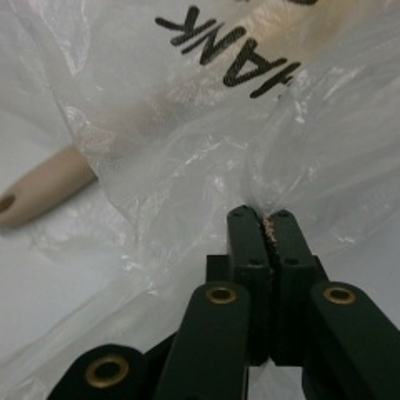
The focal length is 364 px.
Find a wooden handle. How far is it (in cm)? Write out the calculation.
Location: (39, 195)
Edges: (26, 174), (50, 210)
Size in pixels = sqrt((50 - 26)**2 + (210 - 174)**2) = 43 px
Physical size ~ 2.2 cm
Depth = focal length * physical size / size in pixels = 364 * 2.2 / 43 = 18.6 cm
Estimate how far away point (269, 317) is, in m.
0.08
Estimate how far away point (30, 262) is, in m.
0.17
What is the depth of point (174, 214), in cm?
16.5
